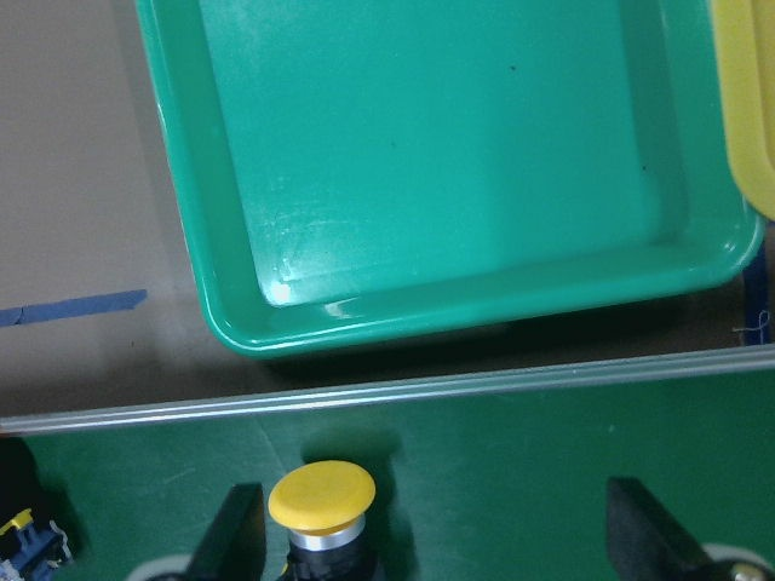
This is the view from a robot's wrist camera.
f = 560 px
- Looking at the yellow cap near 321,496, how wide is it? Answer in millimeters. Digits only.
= 39
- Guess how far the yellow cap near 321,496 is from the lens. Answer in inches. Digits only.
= 8.3
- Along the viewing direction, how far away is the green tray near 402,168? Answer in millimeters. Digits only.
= 271
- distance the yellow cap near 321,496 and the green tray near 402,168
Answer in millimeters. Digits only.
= 152
